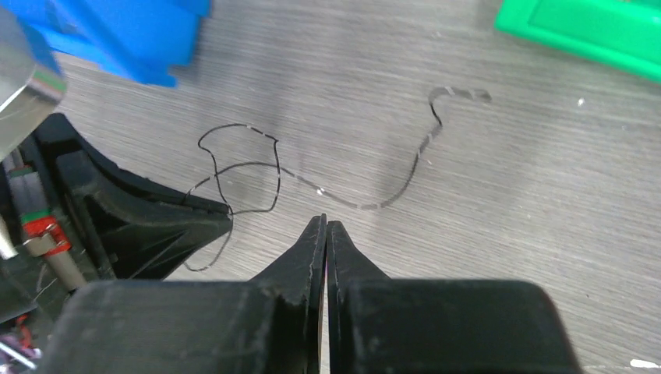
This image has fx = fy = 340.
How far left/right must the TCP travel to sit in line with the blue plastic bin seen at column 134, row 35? 12.3 centimeters to the left or so.
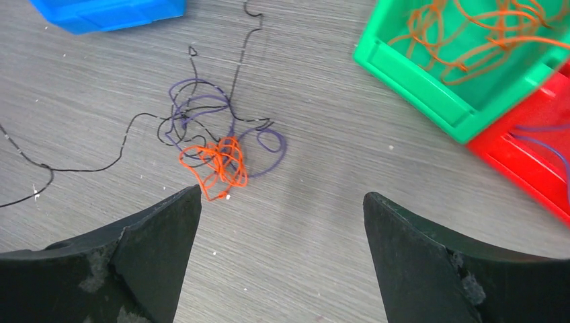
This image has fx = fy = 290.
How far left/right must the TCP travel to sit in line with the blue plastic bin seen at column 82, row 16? 22.1 centimeters to the left or so.
